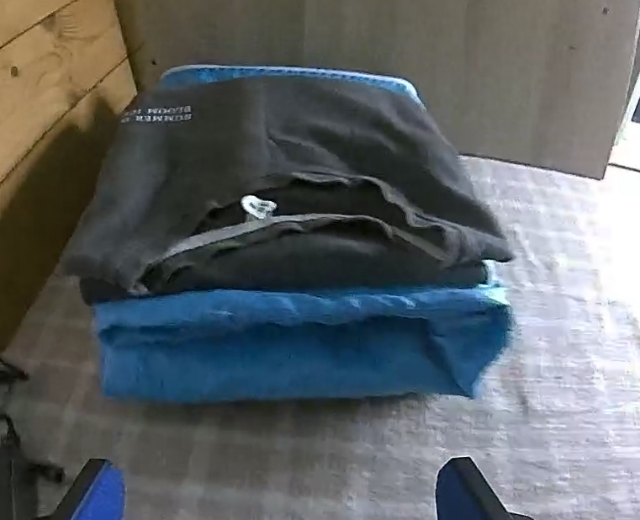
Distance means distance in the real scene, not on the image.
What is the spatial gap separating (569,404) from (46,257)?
0.434 metres

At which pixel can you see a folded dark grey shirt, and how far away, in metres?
[288, 176], 0.319 metres

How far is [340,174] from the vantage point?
32.7cm

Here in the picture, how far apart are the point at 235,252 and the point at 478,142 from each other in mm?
431

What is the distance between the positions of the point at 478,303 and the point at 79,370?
260 mm

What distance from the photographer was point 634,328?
1.200ft

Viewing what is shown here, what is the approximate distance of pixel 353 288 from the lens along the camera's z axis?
0.286 metres

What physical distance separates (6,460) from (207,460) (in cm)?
11.9

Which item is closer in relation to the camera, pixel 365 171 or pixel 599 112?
pixel 365 171

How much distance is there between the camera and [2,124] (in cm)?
34.9

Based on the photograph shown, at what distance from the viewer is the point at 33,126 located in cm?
39.0

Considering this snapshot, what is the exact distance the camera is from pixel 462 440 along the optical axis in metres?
0.301

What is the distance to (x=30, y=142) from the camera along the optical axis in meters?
0.388

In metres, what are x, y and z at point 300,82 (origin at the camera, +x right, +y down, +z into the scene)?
(-0.015, -0.154, 0.428)

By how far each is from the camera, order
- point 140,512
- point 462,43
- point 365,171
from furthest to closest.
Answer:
point 462,43, point 365,171, point 140,512

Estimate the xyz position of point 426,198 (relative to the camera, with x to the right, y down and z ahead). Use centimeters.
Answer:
(6.8, -4.0, 32.5)

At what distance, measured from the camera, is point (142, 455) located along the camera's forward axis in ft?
0.919

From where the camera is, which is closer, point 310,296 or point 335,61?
point 310,296

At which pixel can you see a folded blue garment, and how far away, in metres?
(297, 344), 0.288 metres
